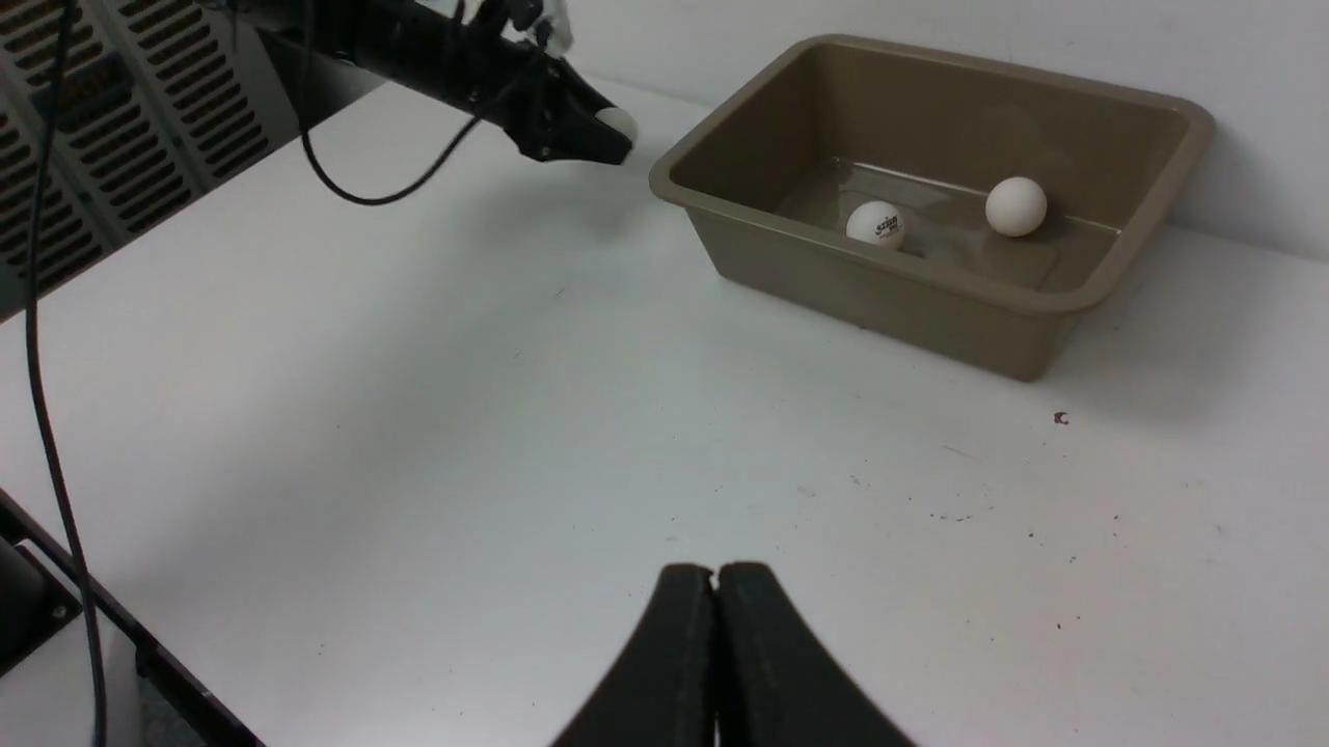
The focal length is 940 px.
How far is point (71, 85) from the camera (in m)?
0.939
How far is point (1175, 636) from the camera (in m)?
0.456
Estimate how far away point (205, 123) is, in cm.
107.3
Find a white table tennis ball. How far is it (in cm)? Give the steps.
Location: (1018, 200)
Edges: (1016, 177), (1016, 237)
Size in the image = 237 - 177 = 60 px
Actual size ≈ 4.0 cm
Depth = focal length · actual size / size in the image = 940 · 4.0 / 60 = 62.7 cm
